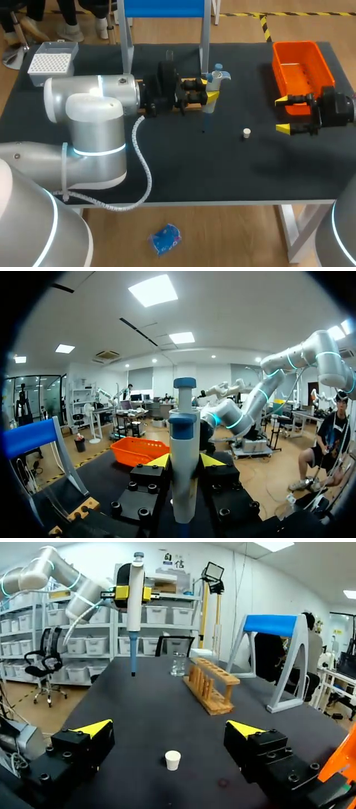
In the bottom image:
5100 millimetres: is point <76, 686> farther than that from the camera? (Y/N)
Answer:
N
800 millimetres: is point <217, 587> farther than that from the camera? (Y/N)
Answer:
Y
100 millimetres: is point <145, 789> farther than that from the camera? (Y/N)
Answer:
Y
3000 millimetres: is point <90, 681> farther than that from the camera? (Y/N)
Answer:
N
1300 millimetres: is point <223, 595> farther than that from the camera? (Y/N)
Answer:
Y
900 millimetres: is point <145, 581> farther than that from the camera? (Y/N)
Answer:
Y
